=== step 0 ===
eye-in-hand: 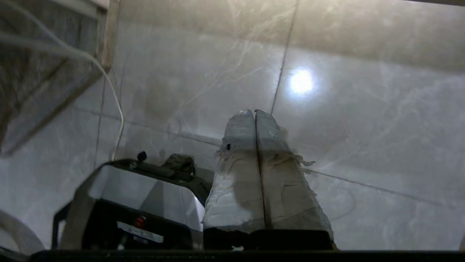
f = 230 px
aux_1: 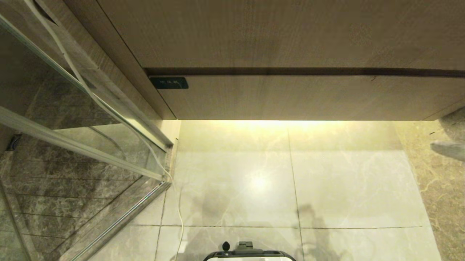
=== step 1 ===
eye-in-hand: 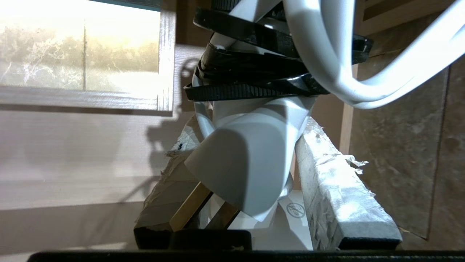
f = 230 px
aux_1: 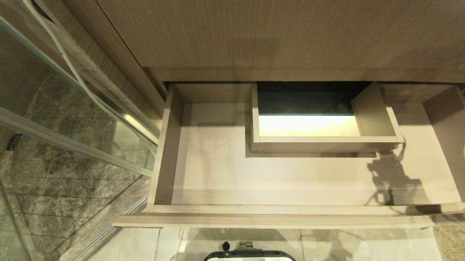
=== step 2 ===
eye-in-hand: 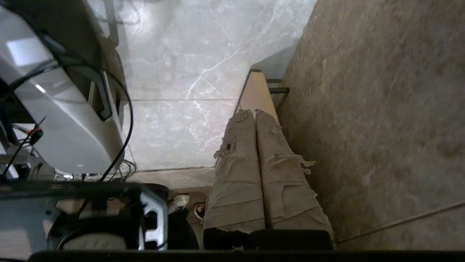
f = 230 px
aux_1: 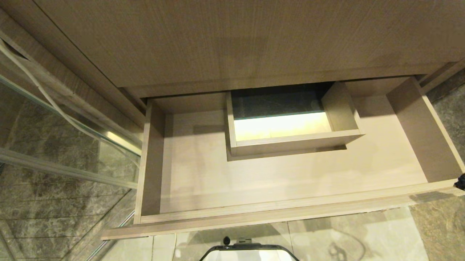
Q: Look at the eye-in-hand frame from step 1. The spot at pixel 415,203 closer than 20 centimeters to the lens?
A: No.
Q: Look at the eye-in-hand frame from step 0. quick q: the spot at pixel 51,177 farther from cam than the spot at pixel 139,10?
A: Yes.
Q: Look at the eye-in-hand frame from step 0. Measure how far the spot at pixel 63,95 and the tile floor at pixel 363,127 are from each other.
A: 97.7 centimeters.
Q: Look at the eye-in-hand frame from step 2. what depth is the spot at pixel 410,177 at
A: 36.4 centimeters.
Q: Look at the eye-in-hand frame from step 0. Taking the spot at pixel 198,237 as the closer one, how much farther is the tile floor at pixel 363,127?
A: 11.6 centimeters.
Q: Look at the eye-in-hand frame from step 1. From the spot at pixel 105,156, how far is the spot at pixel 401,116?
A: 48.1 centimeters.
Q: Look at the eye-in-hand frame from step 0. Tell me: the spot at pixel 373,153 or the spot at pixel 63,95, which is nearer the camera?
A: The spot at pixel 373,153.
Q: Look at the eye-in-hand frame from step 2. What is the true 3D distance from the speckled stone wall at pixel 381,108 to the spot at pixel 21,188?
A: 52.6 centimeters.
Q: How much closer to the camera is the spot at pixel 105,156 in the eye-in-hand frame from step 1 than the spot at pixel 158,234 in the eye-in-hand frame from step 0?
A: 18.2 centimeters.
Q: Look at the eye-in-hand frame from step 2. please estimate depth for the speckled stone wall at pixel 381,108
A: 41.3 centimeters.
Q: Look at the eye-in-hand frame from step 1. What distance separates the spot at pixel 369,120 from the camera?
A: 43.8 centimeters.
